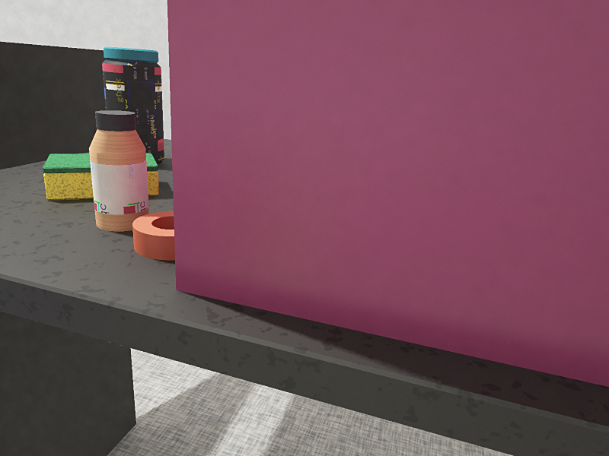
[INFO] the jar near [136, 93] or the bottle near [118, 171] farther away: The jar
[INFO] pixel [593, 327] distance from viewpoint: 8.5in
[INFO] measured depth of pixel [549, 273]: 8.4in
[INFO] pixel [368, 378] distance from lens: 8.8in
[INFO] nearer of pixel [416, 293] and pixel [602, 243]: Pixel [602, 243]
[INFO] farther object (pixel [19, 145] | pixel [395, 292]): Pixel [19, 145]
